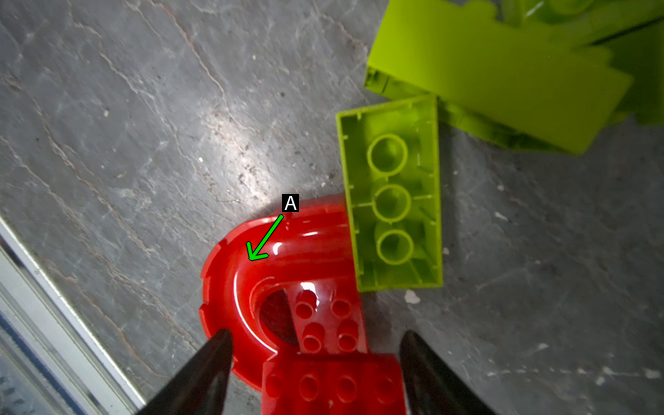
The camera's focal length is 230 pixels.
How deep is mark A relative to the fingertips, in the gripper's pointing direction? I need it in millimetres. 25 mm more.
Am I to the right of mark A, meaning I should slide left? yes
